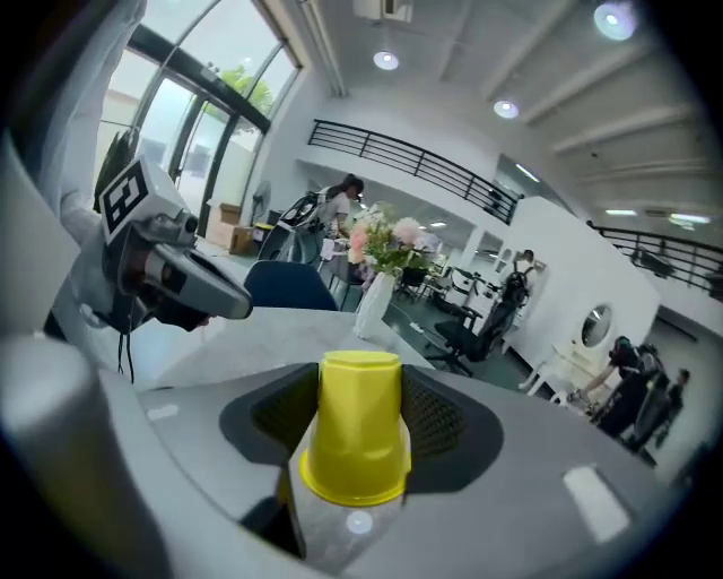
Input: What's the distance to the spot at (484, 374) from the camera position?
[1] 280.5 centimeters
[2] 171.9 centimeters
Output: [2] 171.9 centimeters
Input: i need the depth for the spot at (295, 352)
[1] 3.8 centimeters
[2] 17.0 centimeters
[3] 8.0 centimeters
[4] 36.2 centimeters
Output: [4] 36.2 centimeters
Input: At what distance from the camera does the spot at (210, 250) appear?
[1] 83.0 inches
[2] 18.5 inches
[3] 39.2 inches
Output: [1] 83.0 inches
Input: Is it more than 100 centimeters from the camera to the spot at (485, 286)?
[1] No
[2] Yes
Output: [2] Yes
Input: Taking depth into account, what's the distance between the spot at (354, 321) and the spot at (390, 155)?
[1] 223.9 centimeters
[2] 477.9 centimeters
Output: [2] 477.9 centimeters
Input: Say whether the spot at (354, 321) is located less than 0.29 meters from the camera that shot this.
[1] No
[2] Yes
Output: [1] No
